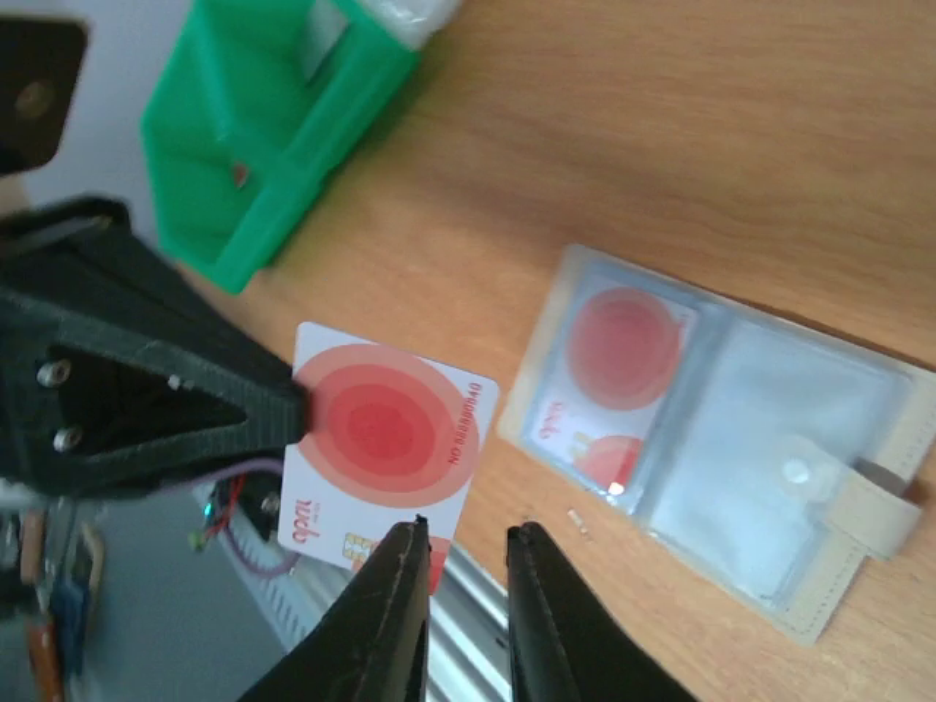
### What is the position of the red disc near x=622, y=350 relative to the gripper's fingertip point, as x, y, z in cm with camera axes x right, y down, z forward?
[6.8, -3.2, 15.5]

